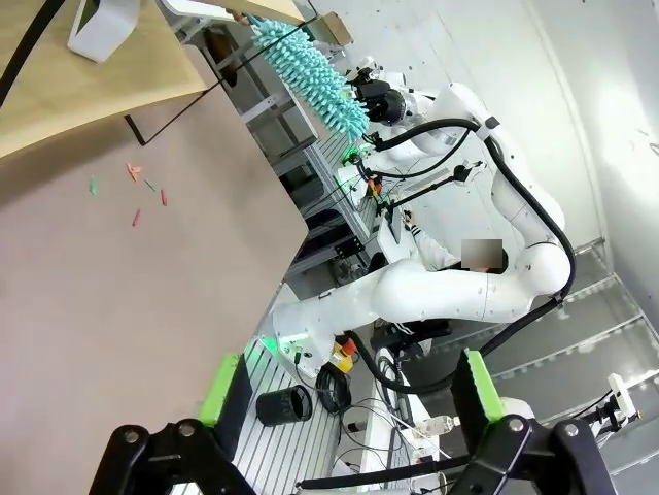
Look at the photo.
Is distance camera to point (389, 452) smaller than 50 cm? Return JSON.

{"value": false}

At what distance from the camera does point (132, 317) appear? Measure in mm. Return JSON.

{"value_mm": 447}

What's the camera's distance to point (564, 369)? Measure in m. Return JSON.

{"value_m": 2.513}

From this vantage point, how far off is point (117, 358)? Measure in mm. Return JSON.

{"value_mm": 402}

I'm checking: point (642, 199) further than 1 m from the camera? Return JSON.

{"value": true}

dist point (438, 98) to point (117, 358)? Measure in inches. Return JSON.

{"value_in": 31.8}

